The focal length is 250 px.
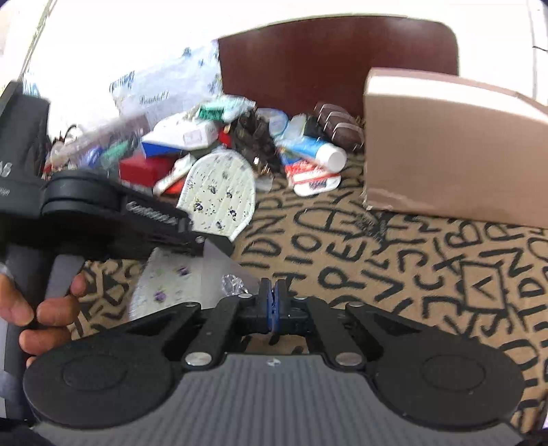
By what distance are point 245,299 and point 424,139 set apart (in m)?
0.190

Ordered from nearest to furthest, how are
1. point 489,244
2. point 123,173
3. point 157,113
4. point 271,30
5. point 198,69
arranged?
point 489,244, point 123,173, point 271,30, point 198,69, point 157,113

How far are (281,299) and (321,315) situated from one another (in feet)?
0.084

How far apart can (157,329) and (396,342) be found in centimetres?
7.4

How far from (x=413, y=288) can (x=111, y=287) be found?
272 millimetres

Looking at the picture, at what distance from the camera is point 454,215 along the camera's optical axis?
21.4 cm

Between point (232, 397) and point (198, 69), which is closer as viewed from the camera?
point (232, 397)

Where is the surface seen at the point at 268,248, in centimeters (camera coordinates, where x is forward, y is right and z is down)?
(23.2, -0.6, 2.2)

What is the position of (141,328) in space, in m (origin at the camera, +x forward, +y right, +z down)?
(0.069, -0.043, 0.034)

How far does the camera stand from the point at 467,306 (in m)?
0.142

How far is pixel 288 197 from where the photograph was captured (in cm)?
29.6

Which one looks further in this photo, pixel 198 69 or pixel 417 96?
pixel 198 69

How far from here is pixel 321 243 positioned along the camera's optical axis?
228mm

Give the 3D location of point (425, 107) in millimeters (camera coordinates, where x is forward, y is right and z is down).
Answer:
(162, 119, -93)

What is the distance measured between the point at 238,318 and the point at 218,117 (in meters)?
0.327

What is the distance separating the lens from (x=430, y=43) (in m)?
0.295

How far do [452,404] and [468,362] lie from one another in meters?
0.017

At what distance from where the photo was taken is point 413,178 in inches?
8.17

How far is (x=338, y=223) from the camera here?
24.7cm

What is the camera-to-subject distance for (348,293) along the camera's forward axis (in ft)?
0.587

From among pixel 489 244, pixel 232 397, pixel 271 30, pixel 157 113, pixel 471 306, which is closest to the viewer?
pixel 232 397

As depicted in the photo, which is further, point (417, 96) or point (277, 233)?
point (277, 233)

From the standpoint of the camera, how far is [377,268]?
19.4 centimetres
